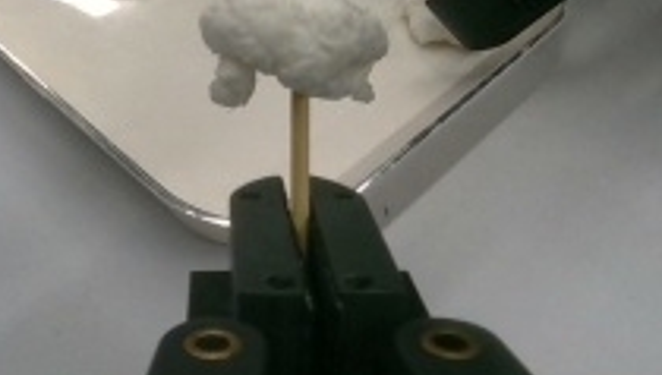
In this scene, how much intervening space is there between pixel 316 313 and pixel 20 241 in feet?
0.325

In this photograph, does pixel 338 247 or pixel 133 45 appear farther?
pixel 133 45

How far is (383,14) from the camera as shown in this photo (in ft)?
0.729

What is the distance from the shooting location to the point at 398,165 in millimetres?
164

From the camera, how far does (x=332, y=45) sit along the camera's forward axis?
0.341 feet

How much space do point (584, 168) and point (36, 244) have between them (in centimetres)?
14.5

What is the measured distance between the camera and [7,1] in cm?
20.0

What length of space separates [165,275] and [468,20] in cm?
10.5

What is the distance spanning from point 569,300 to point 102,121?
124 millimetres

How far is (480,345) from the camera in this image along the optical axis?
70 millimetres

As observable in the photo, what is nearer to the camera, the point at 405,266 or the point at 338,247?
the point at 338,247

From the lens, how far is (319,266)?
0.085 meters

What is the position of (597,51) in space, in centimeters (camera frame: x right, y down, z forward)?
(8.2, -4.3, 23.1)

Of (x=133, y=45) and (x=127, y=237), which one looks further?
(x=133, y=45)

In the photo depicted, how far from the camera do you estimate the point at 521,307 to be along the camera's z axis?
0.166m

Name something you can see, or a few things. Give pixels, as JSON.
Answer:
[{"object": "skewer", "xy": [301, 137]}]

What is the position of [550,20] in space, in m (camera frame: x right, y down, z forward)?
(0.063, -0.049, 0.213)

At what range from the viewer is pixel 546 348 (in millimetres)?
160
